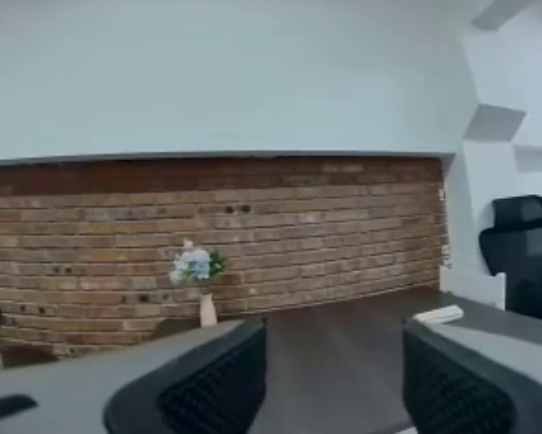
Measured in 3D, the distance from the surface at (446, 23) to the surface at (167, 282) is 192.1 cm.
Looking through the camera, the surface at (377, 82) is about 117.1 cm away.
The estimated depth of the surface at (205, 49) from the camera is 110.3 cm.
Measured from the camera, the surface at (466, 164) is 115.6 cm away.
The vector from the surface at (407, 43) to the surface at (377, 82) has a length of 34.9 cm.
